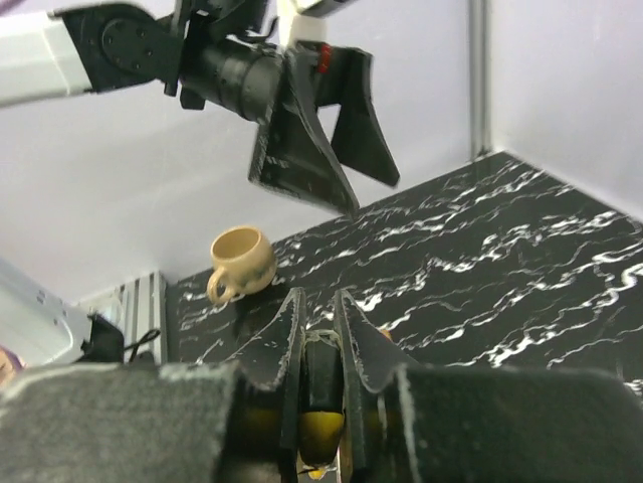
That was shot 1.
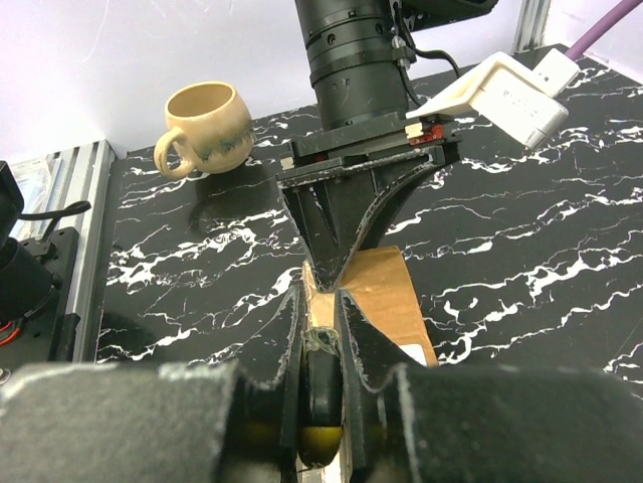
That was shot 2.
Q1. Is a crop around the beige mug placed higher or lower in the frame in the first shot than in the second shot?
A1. lower

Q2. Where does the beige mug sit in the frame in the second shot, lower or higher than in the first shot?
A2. higher

